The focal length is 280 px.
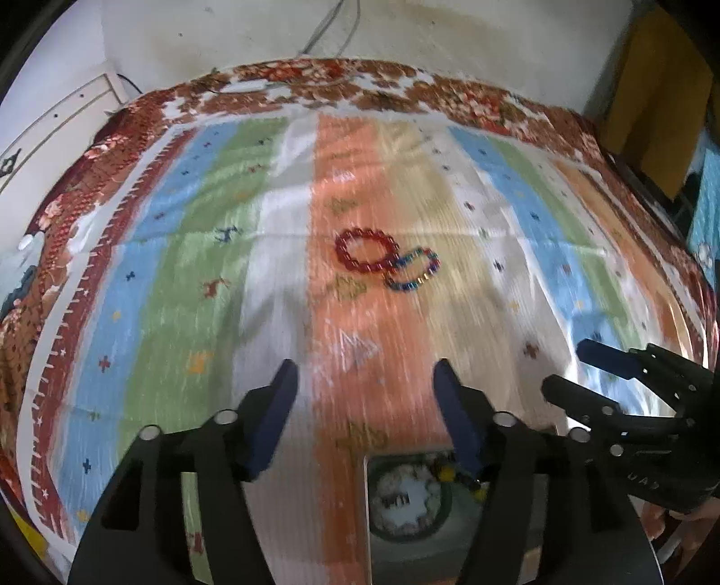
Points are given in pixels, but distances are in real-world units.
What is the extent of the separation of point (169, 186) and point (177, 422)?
1.243 ft

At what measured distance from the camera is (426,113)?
0.61m

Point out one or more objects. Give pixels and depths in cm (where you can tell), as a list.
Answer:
- white wall [450, 40]
- red beaded bracelet [367, 250]
- red floral blanket [324, 76]: 65.4 cm
- multicoloured beaded bracelet [414, 269]
- striped cloth [171, 251]: 27.8 cm
- tray [367, 517]

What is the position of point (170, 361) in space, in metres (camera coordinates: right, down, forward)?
(-0.182, 0.060, 0.208)

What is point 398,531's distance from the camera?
0.506 feet

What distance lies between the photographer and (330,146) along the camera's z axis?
17.49 inches

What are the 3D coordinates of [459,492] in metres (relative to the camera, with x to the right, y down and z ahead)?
(0.076, 0.158, 0.173)

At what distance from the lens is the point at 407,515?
162 millimetres

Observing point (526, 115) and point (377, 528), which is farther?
point (526, 115)

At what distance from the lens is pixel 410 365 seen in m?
0.24

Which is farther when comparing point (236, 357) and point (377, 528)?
point (236, 357)

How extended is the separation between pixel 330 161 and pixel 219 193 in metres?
0.19

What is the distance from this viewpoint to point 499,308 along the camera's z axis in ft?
0.95

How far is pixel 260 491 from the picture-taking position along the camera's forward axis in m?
0.16

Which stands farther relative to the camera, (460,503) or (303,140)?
(303,140)

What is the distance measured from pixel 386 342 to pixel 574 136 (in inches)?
45.42

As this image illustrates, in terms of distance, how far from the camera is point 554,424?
20.3 cm

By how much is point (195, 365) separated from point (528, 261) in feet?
1.36
